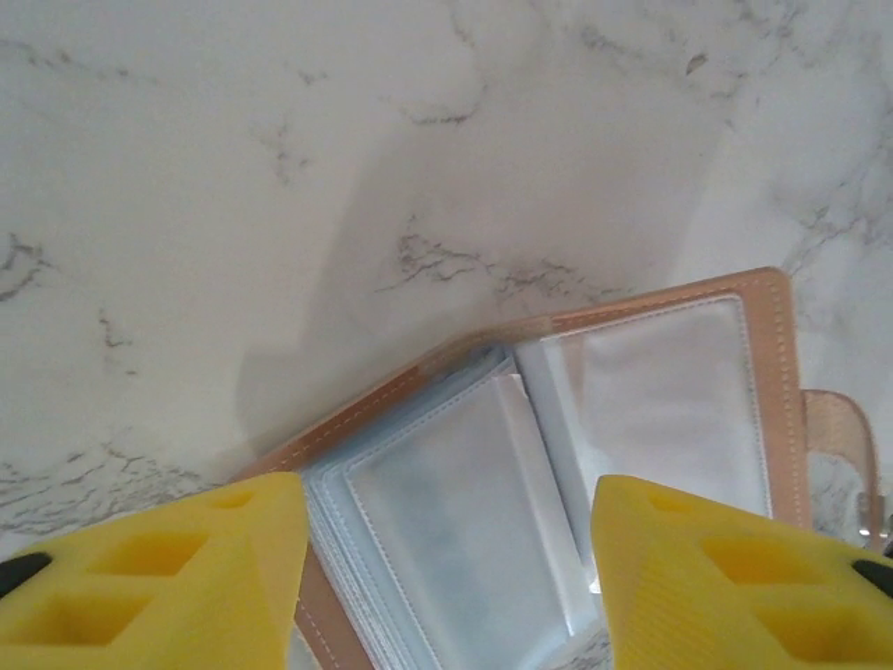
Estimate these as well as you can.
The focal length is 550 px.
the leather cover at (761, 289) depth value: 131mm
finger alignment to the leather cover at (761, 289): 74mm to the right, 17mm up
